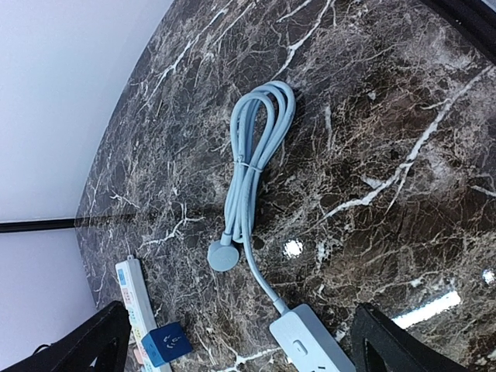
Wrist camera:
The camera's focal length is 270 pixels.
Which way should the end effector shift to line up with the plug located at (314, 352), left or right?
Right.
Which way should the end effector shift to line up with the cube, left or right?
Left.
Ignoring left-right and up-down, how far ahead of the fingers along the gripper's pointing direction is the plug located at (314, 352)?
0.062 m.
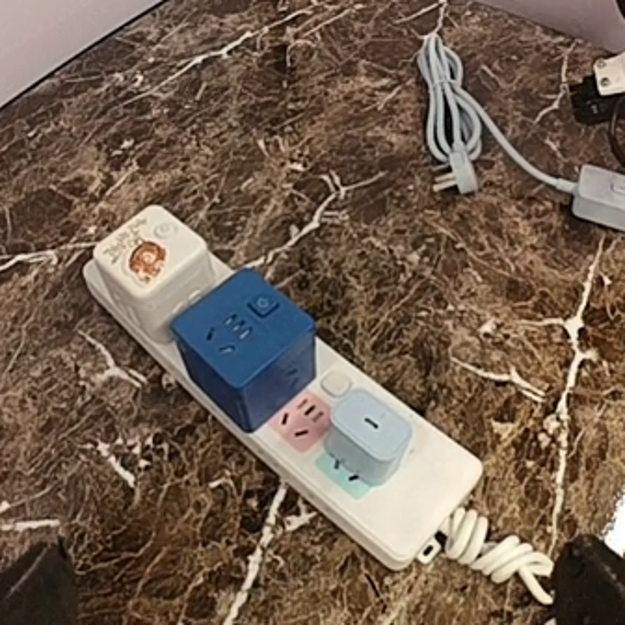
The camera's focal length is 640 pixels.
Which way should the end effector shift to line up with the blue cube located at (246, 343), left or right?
Left.
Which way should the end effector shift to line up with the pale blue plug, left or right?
Right.
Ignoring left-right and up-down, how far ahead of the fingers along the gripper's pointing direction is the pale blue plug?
0.186 m.
